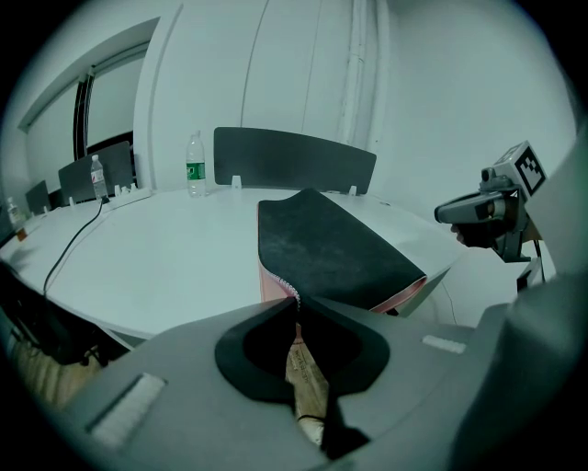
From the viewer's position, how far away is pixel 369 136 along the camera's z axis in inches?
25.30

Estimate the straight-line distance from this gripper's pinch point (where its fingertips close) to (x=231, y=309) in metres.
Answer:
0.08

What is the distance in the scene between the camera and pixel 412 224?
0.46m

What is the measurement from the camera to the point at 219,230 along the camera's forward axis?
0.25m

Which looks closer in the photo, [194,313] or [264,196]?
[194,313]

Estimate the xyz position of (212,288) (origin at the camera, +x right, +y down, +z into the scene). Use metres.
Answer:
(-0.096, 0.064, 0.141)

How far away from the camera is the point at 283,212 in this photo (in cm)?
34.0

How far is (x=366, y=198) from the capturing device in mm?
742

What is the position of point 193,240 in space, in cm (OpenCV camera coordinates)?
(-17.8, 1.3, 21.0)

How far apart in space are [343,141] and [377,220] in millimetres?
450

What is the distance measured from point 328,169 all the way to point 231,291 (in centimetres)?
65.1

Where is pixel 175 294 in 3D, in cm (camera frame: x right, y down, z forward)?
(-13.6, 7.0, 12.0)

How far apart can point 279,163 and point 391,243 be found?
0.51 m

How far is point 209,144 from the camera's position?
1.688 feet

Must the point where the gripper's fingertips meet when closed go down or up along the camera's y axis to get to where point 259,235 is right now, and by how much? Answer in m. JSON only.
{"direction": "up", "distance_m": 0.049}

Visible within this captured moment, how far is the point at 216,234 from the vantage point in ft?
0.78

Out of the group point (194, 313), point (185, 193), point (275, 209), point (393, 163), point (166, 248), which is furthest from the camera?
point (393, 163)

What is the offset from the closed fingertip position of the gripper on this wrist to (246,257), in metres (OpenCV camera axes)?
(-0.080, -0.018, 0.087)

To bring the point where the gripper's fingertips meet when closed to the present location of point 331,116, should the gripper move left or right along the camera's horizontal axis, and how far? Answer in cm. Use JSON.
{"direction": "right", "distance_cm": 18.1}

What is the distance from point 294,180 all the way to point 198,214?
0.44 meters

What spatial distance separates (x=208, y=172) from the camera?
0.57 metres

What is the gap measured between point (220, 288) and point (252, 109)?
73.4 centimetres

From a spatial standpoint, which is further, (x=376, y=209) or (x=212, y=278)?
(x=376, y=209)

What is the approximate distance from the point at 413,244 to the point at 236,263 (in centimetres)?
42.9

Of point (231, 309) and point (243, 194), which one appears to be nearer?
point (231, 309)

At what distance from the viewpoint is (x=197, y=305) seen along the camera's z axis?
118mm

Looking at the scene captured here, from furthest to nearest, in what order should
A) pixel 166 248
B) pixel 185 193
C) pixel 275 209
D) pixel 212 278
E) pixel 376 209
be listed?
pixel 376 209 → pixel 185 193 → pixel 275 209 → pixel 166 248 → pixel 212 278
